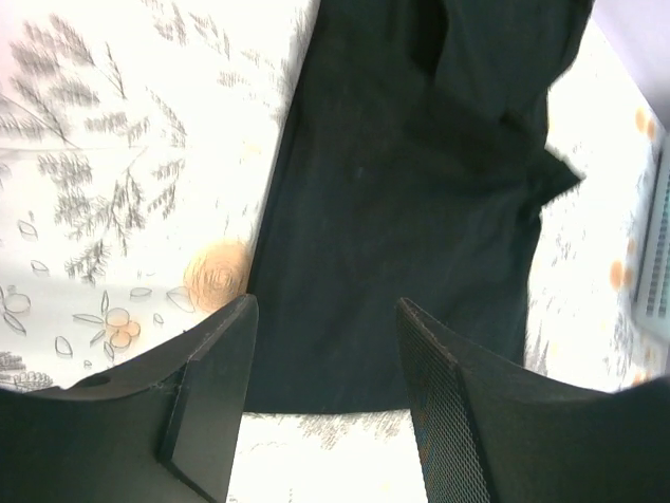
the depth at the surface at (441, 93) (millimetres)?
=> 277
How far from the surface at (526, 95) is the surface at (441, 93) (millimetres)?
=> 125
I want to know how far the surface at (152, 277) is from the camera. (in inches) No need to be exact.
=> 7
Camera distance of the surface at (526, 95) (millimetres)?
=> 355
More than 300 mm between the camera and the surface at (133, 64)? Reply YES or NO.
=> NO
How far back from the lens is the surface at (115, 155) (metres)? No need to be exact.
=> 0.18
